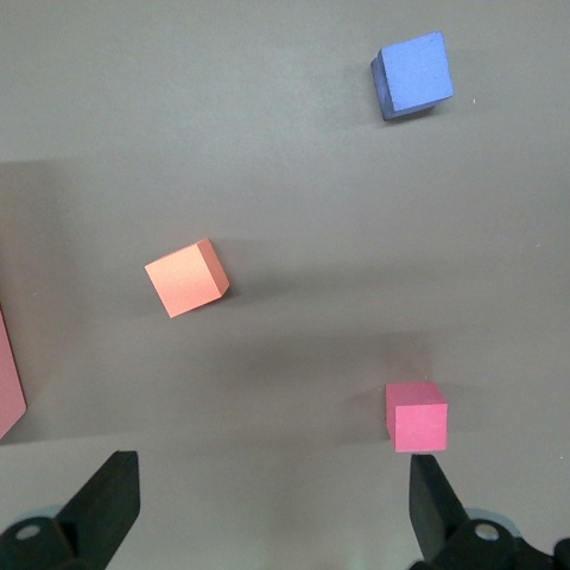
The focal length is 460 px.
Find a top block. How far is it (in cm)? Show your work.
Position in the image: (411, 70)
Endpoints: (403, 41), (422, 110)
Size in the image = sqrt((422 - 403)^2 + (110 - 41)^2) = 72 px
Real size: about 6.3 cm
Depth = focal length * real size / size in the image = 460 * 6.3 / 72 = 40.2 cm
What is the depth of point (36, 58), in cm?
47.7
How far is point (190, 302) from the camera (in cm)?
47.7
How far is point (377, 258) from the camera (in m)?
0.530
